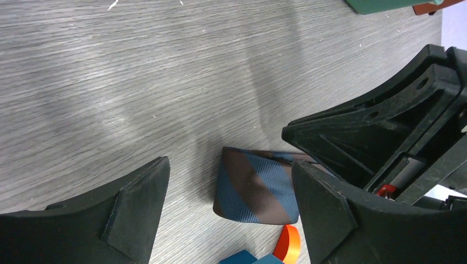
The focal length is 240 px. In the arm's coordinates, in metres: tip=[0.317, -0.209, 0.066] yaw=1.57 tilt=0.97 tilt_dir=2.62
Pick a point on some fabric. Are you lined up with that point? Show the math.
Fabric: at (255, 195)
Spot straight below the gripper: (191, 151)
Gap right in the picture ≈ 0.027 m
Gap up in the picture ≈ -0.029 m
Picture right, in the arm's axes = (cos(yaw), sin(yaw)) = (cos(1.57), sin(1.57)) = (0.001, 1.000)
Picture up, in the arm's axes = (-sin(yaw), cos(yaw)) = (-1.000, 0.001)
Move = gap right × picture right + gap up × picture up = 0.027 × (0.001, 1.000) + (-0.029) × (-1.000, 0.001) = (0.029, 0.027) m
New position = tip + move = (0.317, -0.209) + (0.029, 0.027) = (0.346, -0.182) m
Distance to move = √(0.029² + 0.027²) = 0.040 m
Lined up (within 0.02 m)? 0.040 ≥ 0.02, so no
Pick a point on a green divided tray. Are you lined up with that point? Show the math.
Green divided tray: at (365, 10)
Spot straight below the gripper: (191, 151)
Gap right in the picture ≈ 0.232 m
Gap up in the picture ≈ 0.161 m
Picture right, in the arm's axes = (cos(yaw), sin(yaw)) = (cos(1.57), sin(1.57)) = (0.001, 1.000)
Picture up, in the arm's axes = (-sin(yaw), cos(yaw)) = (-1.000, 0.001)
Move = gap right × picture right + gap up × picture up = 0.232 × (0.001, 1.000) + 0.161 × (-1.000, 0.001) = (-0.161, 0.232) m
New position = tip + move = (0.317, -0.209) + (-0.161, 0.232) = (0.156, 0.023) m
Distance to move = √((-0.161)² + 0.232²) = 0.282 m
Lined up (within 0.02 m)? 0.282 ≥ 0.02, so no
